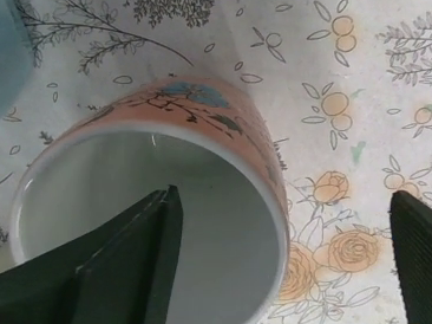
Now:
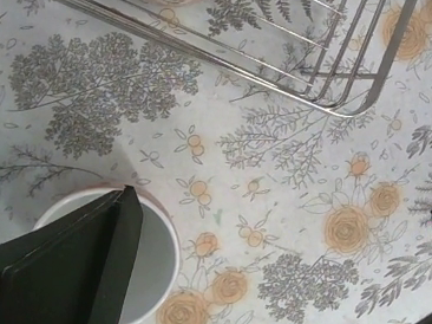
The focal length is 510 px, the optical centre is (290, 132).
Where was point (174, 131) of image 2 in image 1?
[312, 5]
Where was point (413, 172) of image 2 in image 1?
out of view
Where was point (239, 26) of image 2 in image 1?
out of view
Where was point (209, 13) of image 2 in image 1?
out of view
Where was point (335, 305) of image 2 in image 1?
out of view
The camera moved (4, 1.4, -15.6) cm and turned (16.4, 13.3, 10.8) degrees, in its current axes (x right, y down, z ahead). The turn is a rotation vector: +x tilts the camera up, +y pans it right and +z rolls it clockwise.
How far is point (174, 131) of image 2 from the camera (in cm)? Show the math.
In image 1: (312, 5)
Lens distortion: small
Without the rotation = (312, 5) rotated by (-16.4, -13.3, -10.8) degrees = (183, 162)
Disparity in y = 162 - 131 = 31 px
Pixels from centre = 162 - 132 = 30 px
Depth = (focal length * move down - pixels from centre * move ahead) / disparity = (510 * 1.4 - 30 * (-15.6)) / 31 = (714 - (-468)) / 31 = 1182 / 31 = 38.1 cm
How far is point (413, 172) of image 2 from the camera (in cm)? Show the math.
In image 1: out of view, so can't triangulate
Depth ~ 44.0 cm
